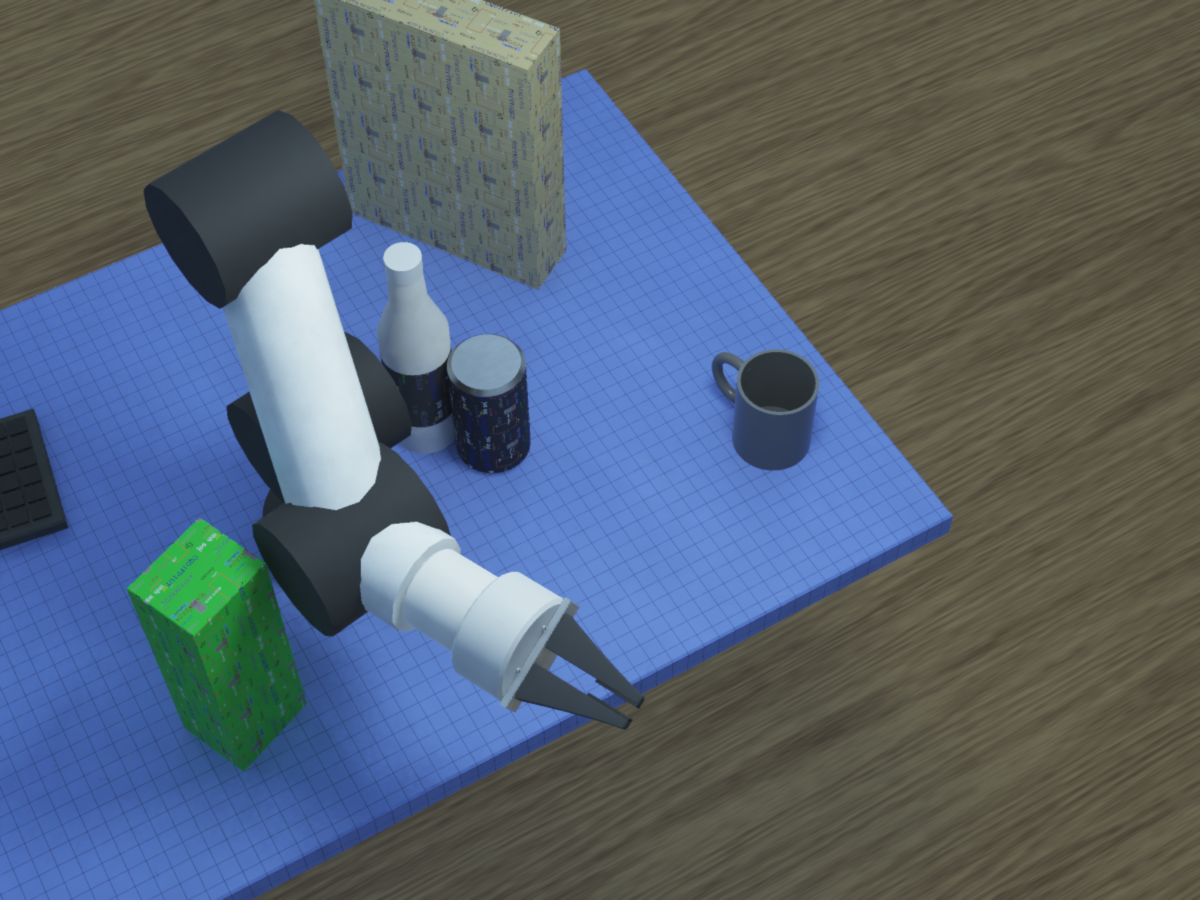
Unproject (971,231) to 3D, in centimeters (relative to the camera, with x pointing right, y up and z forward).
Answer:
(57.9, 34.1, 293.1)

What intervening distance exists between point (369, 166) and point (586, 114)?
0.858 feet

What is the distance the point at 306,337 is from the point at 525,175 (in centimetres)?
39.8

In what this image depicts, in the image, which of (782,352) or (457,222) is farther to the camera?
(457,222)

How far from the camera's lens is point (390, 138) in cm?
170.0

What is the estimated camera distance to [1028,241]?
9.575ft

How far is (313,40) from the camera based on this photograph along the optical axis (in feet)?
10.443

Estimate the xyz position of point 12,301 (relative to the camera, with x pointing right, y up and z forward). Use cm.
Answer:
(-89.4, 22.6, 286.1)

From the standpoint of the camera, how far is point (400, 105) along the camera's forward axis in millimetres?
1655

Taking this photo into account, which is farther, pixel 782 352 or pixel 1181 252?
pixel 1181 252

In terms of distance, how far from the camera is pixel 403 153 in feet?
5.601

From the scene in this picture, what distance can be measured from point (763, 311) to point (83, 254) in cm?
151.3

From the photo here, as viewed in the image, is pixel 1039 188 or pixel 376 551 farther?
pixel 1039 188

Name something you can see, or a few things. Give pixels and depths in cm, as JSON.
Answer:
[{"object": "bottle", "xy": [416, 350], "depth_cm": 154.5}]

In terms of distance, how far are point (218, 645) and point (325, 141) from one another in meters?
1.828

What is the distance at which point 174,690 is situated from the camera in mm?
1445

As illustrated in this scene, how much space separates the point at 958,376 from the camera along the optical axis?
2.770 meters

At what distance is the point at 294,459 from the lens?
4.340 ft
